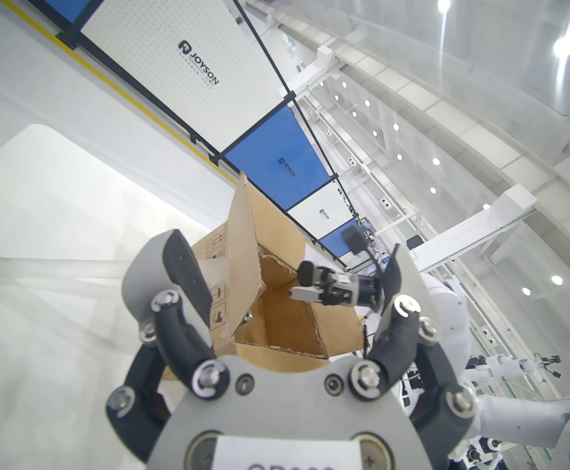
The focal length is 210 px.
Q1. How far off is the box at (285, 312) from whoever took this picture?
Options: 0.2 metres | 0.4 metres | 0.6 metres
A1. 0.6 metres

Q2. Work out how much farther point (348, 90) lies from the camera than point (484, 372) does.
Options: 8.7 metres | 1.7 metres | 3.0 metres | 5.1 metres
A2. 5.1 metres

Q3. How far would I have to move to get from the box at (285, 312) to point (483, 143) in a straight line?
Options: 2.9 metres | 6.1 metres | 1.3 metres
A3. 6.1 metres

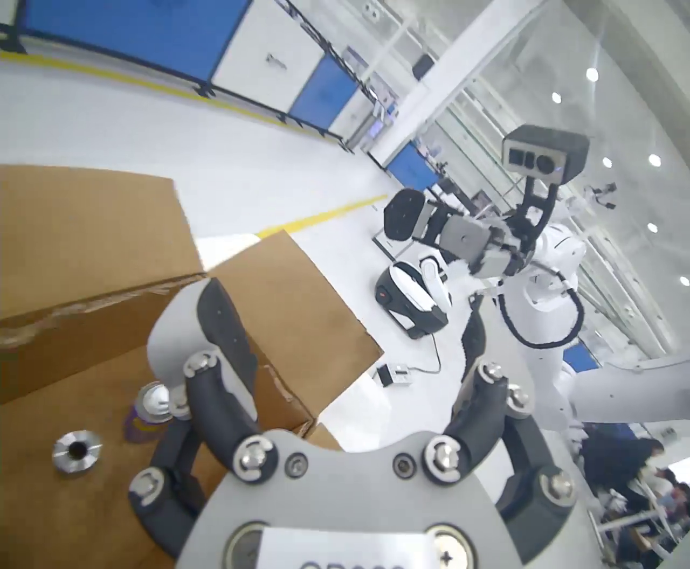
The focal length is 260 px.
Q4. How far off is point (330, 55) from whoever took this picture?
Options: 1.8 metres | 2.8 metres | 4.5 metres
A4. 2.8 metres

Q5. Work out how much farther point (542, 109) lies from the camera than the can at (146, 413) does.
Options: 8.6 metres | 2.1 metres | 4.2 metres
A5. 4.2 metres

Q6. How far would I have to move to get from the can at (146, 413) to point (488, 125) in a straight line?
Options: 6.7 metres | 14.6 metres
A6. 6.7 metres

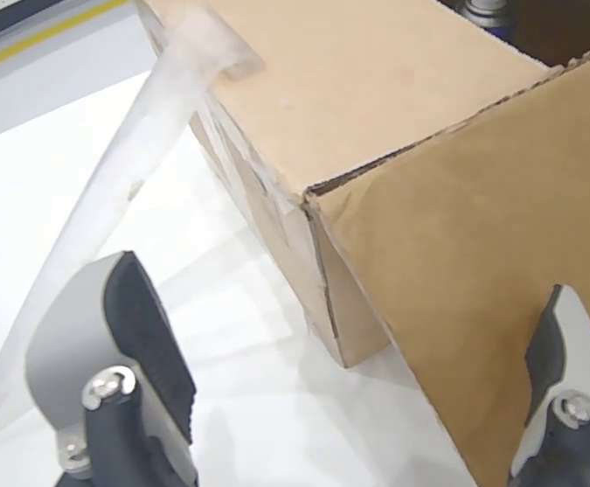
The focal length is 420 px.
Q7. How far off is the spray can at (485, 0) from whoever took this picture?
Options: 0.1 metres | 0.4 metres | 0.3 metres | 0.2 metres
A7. 0.3 metres

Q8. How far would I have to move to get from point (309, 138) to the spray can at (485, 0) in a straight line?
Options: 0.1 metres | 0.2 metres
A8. 0.2 metres

